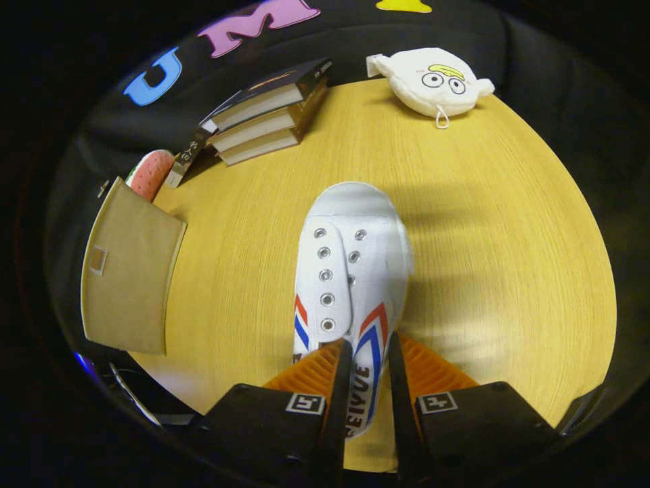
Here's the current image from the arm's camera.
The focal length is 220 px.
- What's the z-distance of the spot at (292, 232) from the camera (mm)?
- 248 millimetres
- What's the z-distance of the spot at (554, 241) from the camera (mm)?
- 123 millimetres
- What's the z-distance of the spot at (403, 359) from the camera (mm)?
- 102 millimetres
- What's the z-distance of the spot at (334, 107) from the camera (mm)?
- 363 millimetres
- What's the z-distance of the spot at (511, 352) from the camera (mm)?
- 106 millimetres
- What's the z-distance of the spot at (343, 234) from the camera (mm)?
- 153 millimetres
